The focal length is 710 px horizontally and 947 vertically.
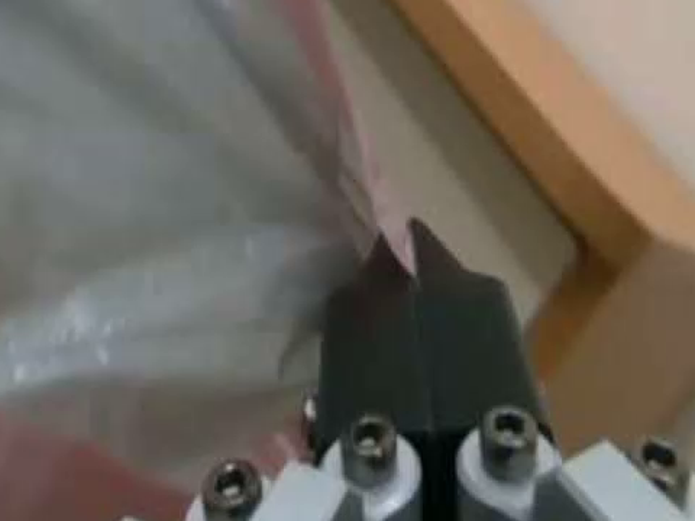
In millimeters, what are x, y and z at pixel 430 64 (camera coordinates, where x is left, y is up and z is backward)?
(-28, 50, -233)

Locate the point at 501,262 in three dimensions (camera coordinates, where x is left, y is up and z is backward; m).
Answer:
(-0.049, 0.000, -0.224)

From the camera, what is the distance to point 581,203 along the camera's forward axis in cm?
19.4

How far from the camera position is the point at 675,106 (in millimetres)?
512

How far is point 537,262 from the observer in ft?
0.707

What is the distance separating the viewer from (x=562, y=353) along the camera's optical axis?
0.220 metres

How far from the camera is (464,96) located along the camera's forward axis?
22.6 centimetres

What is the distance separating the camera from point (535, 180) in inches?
8.34

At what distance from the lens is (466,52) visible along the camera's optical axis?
0.681 feet

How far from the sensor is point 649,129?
0.521 meters

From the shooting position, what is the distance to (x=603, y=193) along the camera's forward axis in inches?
7.57
